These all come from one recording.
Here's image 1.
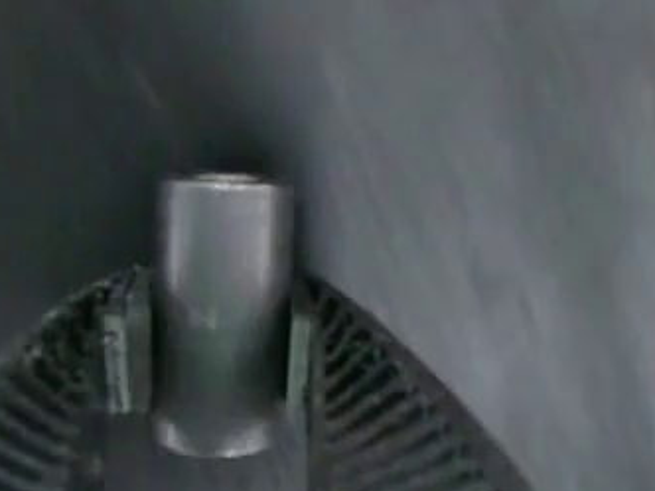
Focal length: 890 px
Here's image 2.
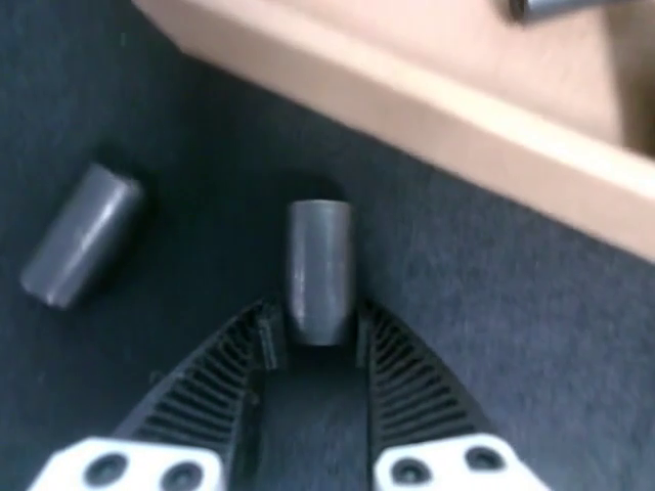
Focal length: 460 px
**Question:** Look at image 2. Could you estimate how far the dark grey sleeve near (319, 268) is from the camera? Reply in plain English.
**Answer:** The depth of the dark grey sleeve near (319, 268) is 12.1cm.

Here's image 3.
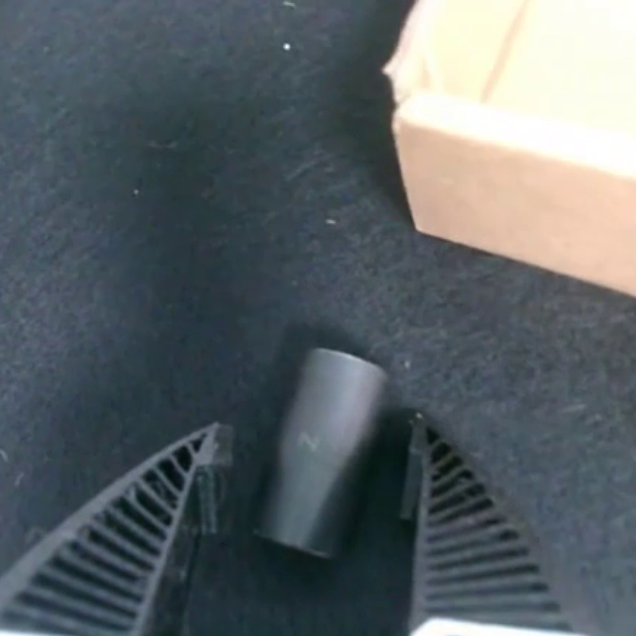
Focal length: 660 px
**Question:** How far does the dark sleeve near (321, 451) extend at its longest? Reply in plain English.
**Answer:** At its longest, the dark sleeve near (321, 451) measures roughly 4.2cm.

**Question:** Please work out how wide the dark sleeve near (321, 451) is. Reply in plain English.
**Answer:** A grasp on the dark sleeve near (321, 451) requires a jaw opening of about 1.7cm.

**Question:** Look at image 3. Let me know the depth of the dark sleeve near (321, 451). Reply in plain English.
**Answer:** The camera sees the dark sleeve near (321, 451) at a depth of 13.9cm.

